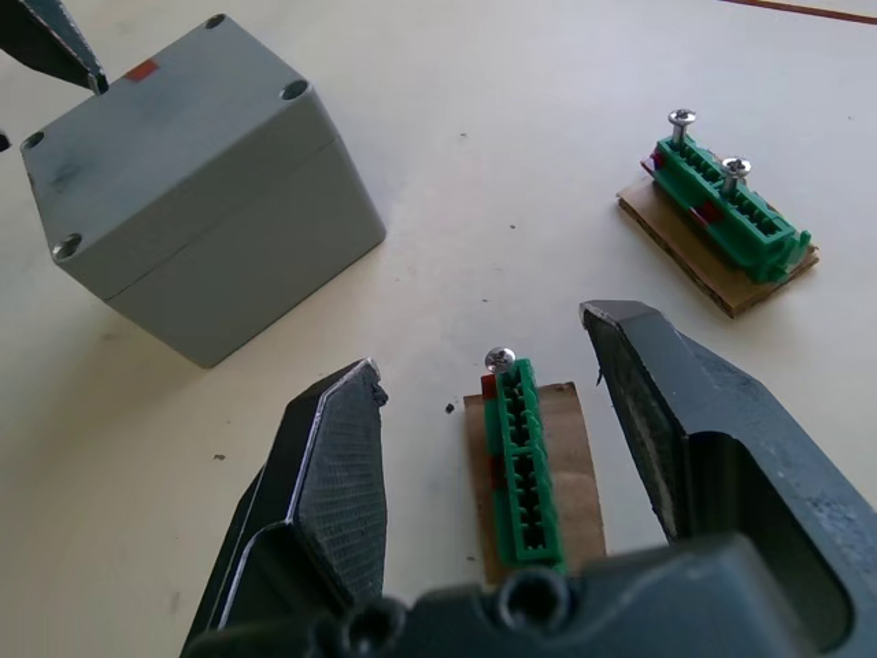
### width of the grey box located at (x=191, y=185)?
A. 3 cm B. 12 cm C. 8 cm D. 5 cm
C

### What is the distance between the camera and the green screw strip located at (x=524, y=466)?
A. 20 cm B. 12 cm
B

